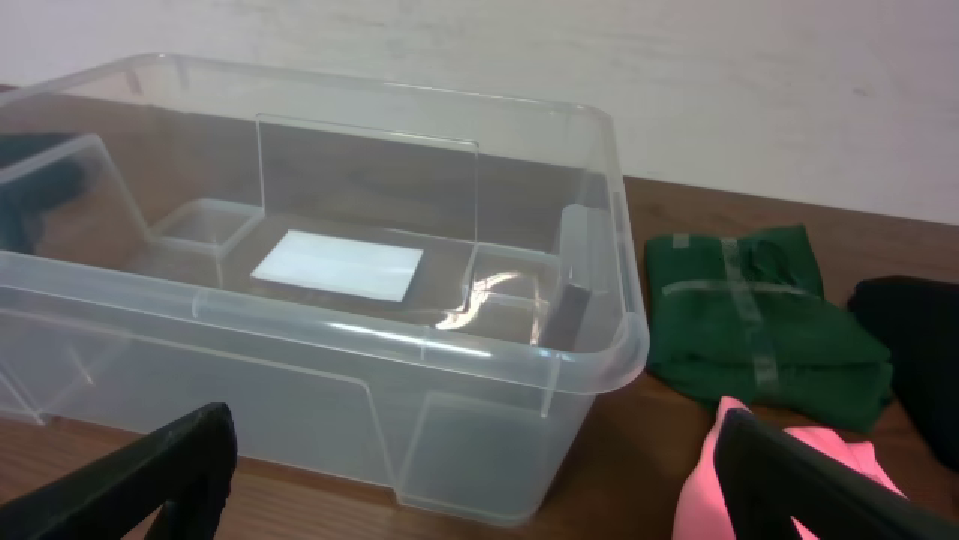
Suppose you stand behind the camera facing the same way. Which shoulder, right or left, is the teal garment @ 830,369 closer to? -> right
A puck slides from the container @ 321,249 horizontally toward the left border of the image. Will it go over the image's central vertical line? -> no
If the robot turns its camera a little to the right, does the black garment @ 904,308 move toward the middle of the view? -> yes
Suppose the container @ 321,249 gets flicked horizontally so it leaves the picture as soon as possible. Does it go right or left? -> left
